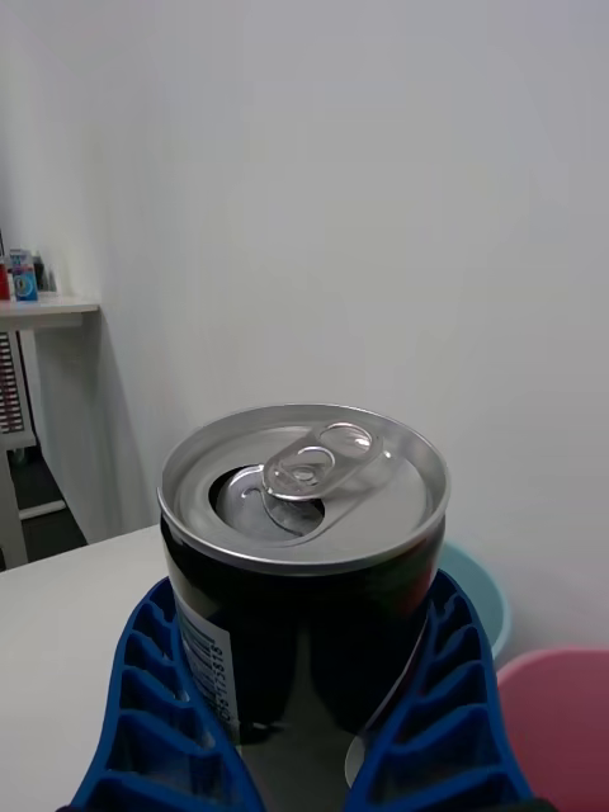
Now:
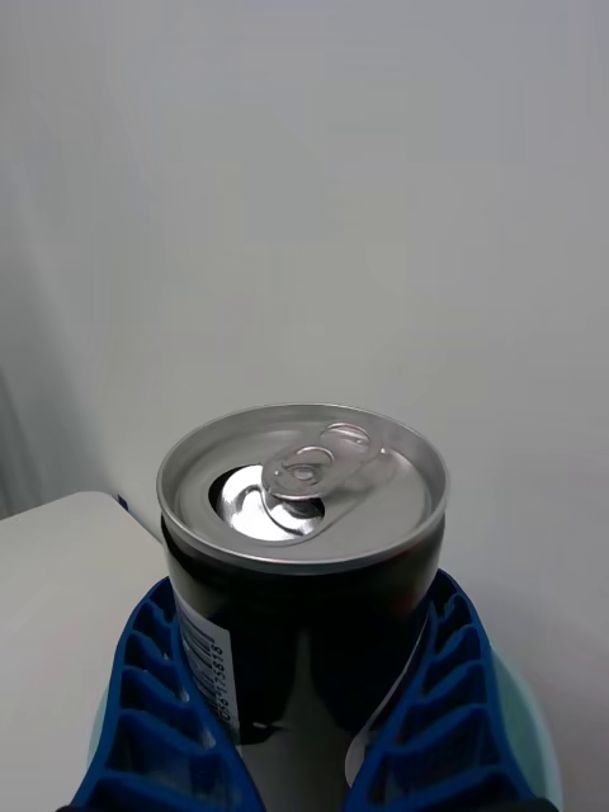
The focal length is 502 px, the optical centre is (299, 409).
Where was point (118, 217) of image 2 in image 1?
[239, 301]
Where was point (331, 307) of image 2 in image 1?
[389, 362]
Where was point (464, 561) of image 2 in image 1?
[483, 538]
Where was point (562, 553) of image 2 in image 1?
[544, 524]
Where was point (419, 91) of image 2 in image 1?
[439, 230]
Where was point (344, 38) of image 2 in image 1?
[394, 198]
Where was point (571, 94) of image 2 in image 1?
[521, 237]
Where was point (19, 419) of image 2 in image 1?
[141, 459]
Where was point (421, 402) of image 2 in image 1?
[450, 424]
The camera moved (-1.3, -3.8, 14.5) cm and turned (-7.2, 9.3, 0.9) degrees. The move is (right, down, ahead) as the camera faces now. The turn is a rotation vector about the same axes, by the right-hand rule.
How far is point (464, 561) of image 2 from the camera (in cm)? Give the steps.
Match in image 1: (483, 538)
Lens distortion: small
With the camera's turn undone = (483, 538) rotated by (7.2, -9.3, -0.9) degrees = (393, 466)
Disparity in y = 466 - 561 = -95 px
Pixels from centre = 466 - 409 = 57 px
Depth = (focal length * move down - pixels from centre * move ahead) / disparity = (502 * (-3.8) - 57 * 14.5) / (-95) = (-1907.6 - 826.5) / (-95) = -2734.1 / (-95) = 28.8 cm
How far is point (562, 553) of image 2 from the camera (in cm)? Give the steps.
Match in image 1: (544, 524)
Lens distortion: small
With the camera's turn undone = (544, 524) rotated by (7.2, -9.3, -0.9) degrees = (447, 451)
Disparity in x = 447 - 562 = -115 px
Pixels from centre = 447 - 299 = 148 px
Depth = (focal length * move right - pixels from centre * move ahead) / disparity = (502 * (-1.3) - 148 * 14.5) / (-115) = (-652.6 - 2146) / (-115) = -2798.6 / (-115) = 24.3 cm
